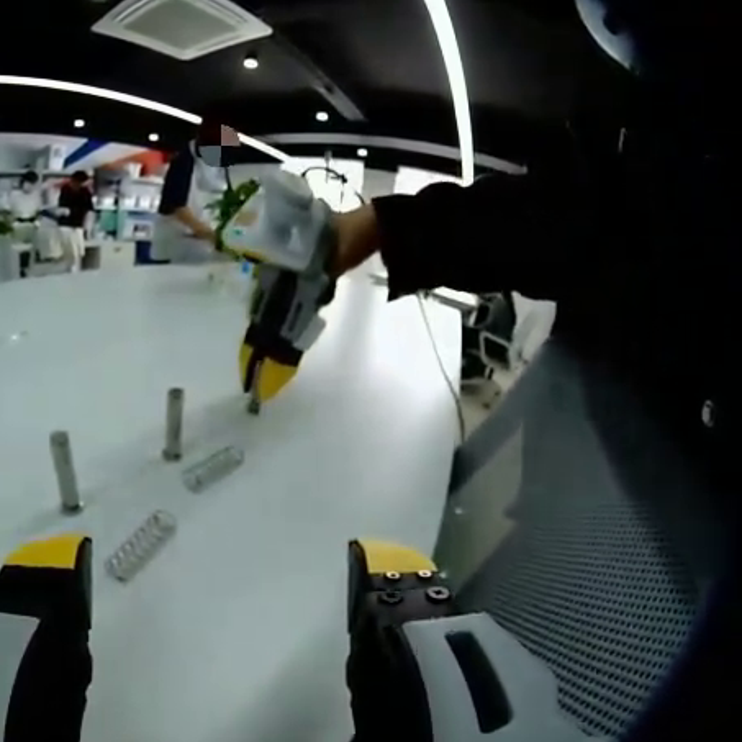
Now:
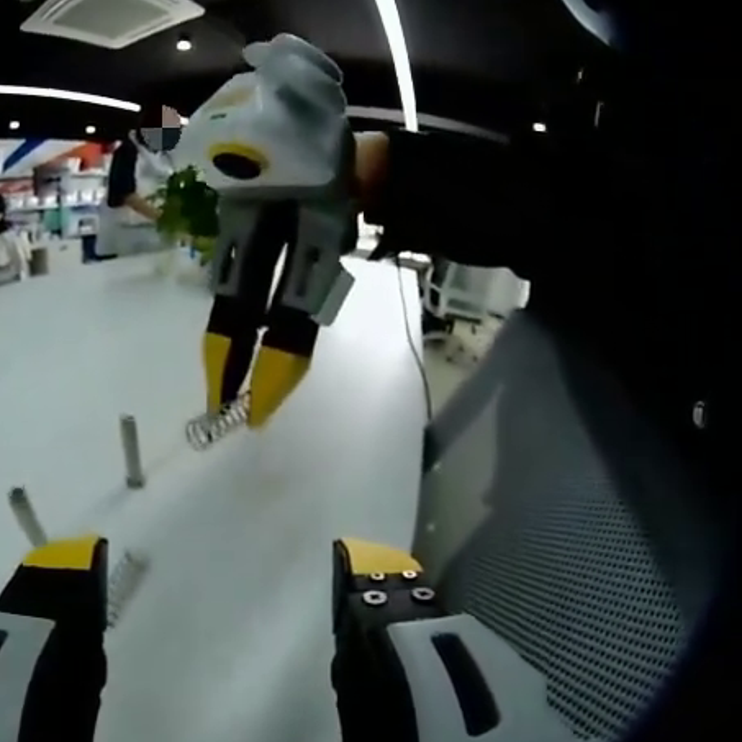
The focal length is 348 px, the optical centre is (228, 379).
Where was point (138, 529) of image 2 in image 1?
[168, 496]
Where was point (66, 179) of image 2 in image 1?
[126, 183]
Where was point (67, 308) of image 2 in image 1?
[118, 301]
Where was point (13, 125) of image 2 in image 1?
[78, 123]
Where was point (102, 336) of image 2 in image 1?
[151, 329]
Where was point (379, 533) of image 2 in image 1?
[402, 534]
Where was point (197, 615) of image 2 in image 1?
[214, 584]
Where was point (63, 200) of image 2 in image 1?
[120, 203]
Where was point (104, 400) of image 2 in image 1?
[143, 385]
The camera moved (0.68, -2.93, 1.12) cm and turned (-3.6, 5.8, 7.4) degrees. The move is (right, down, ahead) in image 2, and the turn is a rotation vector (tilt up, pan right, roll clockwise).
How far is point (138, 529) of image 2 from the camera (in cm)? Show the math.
Same point in image 1: (168, 496)
Lens distortion: too large to triangulate
Estimated depth ≈ 21.5 cm
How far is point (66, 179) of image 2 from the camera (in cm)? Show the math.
Same point in image 1: (126, 183)
Lens distortion: too large to triangulate
Estimated depth ≈ 336.5 cm
